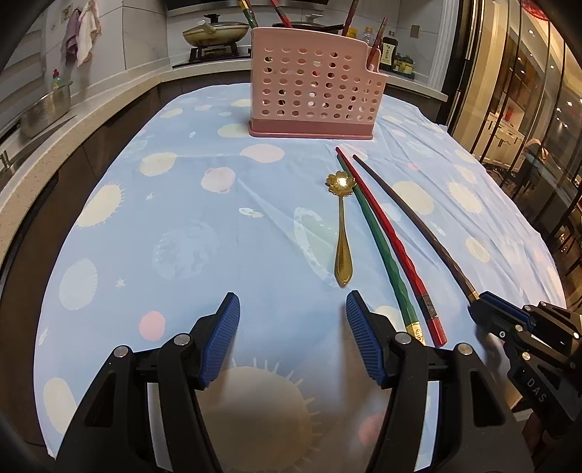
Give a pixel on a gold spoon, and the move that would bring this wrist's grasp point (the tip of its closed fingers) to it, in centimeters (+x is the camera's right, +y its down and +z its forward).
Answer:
(342, 233), offset (3.9, -3.7, 4.0)

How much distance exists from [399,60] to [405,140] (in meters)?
1.107

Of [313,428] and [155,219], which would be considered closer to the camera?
[313,428]

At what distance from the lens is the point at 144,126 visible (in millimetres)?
300

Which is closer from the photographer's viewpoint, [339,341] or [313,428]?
[313,428]

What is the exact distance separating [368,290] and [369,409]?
3.02 inches

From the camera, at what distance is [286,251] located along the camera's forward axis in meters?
0.154

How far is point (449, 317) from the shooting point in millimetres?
126

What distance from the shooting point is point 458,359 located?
0.055 meters

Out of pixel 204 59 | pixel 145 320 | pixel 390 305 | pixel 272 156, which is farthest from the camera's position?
pixel 204 59

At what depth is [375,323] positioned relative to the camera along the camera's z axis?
8.6 centimetres

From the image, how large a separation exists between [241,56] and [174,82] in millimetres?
307

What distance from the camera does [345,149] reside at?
0.871ft

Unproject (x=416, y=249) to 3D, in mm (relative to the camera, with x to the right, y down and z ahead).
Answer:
(104, 11, 166)

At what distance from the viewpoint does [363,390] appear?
0.096 meters

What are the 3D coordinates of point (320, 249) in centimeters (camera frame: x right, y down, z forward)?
(2.0, 1.0, 15.8)

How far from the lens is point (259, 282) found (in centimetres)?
13.7

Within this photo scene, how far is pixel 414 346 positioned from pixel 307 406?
64mm
